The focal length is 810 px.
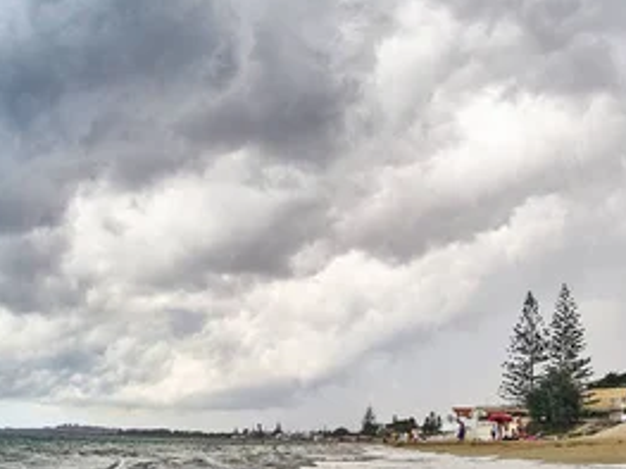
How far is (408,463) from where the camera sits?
1946 inches

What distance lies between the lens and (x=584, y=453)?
45.1m

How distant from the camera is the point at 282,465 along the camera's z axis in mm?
42109

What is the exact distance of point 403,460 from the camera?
54560 millimetres

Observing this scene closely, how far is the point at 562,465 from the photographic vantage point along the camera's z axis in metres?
37.5

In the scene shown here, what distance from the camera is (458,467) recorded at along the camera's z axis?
39.7 meters
